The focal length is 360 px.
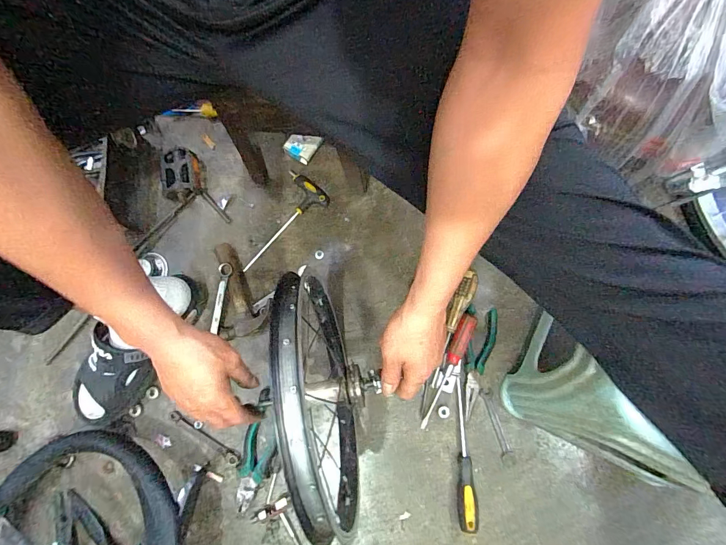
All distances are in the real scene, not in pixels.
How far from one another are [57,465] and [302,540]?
42.9 cm

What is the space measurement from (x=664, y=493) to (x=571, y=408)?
277 mm

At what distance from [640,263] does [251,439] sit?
578mm

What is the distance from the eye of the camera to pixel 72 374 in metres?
0.641

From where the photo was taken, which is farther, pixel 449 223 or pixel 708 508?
pixel 708 508

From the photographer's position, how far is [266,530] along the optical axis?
21.96 inches

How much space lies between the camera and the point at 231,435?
596mm

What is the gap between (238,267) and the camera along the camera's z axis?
65.1 cm

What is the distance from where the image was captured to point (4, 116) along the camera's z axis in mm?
234

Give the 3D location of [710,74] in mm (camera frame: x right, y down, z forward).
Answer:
(344, -196, 352)

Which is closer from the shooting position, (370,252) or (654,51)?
(654,51)

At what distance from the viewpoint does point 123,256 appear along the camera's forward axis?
12.36 inches

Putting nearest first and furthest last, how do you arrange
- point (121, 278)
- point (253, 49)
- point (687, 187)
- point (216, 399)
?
point (121, 278) → point (253, 49) → point (216, 399) → point (687, 187)

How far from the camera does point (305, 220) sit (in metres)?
0.674

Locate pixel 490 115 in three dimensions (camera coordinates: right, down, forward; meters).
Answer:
(0.095, -0.117, 0.264)

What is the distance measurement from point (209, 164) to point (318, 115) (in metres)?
0.437

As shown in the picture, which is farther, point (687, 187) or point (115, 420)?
point (115, 420)

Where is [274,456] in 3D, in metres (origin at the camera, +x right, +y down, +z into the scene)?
(-0.143, 0.298, 0.577)

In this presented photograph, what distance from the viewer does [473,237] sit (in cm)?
32.9

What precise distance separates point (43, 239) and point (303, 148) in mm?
493

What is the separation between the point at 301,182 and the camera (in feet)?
2.247

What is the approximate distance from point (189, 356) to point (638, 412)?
1.537 ft

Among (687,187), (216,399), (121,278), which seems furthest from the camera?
(687,187)
